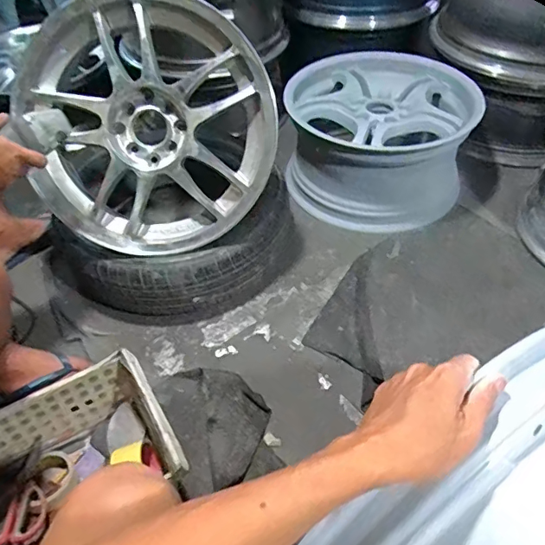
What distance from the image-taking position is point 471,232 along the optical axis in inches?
44.53

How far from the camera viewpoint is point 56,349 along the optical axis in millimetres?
1006

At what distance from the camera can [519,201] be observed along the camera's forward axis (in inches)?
46.89

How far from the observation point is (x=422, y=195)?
3.773ft

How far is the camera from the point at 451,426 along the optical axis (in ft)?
1.168

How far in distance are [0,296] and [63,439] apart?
351 mm

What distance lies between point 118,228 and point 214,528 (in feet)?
2.493

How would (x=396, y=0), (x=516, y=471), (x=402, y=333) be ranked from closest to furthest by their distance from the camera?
(x=516, y=471)
(x=402, y=333)
(x=396, y=0)

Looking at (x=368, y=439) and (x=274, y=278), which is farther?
(x=274, y=278)

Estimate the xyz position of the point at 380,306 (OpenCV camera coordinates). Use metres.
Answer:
(0.222, 0.071, 1.013)

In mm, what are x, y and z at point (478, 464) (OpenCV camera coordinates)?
(159, 148, 378)

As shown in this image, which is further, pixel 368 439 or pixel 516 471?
pixel 516 471

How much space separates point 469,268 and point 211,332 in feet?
1.854

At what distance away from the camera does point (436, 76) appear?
1.212m

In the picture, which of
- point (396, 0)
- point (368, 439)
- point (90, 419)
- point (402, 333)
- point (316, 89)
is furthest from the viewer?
point (396, 0)

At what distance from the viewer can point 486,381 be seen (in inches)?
15.40

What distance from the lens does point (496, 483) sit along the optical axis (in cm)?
38.1

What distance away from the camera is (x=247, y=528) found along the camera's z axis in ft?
1.012

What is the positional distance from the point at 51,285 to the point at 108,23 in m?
0.576

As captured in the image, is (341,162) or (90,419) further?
(341,162)

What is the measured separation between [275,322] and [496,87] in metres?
0.917

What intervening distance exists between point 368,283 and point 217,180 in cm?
38.6

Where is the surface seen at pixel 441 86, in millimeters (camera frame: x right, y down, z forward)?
(414, -454, 1200)
